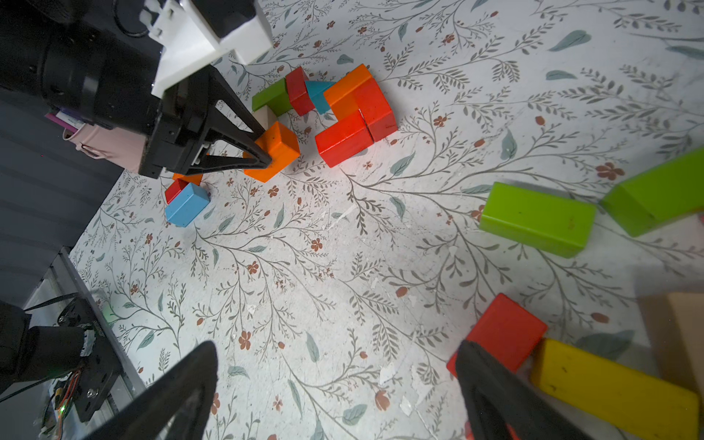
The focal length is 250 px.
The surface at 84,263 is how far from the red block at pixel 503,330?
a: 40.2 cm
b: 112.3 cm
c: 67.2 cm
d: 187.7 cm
c
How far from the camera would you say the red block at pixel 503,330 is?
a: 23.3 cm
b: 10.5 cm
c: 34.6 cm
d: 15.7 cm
d
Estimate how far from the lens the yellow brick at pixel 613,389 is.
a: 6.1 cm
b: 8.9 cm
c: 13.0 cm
c
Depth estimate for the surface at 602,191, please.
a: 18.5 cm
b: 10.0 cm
a
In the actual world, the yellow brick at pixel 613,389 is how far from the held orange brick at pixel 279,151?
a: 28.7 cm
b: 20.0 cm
a
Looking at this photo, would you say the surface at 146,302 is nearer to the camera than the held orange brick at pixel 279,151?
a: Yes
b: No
b
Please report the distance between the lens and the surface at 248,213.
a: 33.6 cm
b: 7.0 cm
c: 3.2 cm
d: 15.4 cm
a
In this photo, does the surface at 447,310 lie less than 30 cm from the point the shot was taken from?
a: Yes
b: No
a
